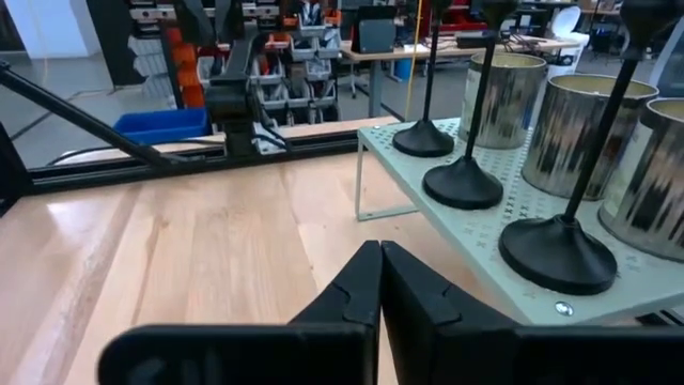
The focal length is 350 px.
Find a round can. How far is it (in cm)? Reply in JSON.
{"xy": [642, 208], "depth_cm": 22.8}
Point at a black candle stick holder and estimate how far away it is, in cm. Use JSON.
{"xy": [554, 255], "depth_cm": 20.6}
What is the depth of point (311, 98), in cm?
223.7
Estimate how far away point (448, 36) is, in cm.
263.2
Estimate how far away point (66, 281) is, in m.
0.40
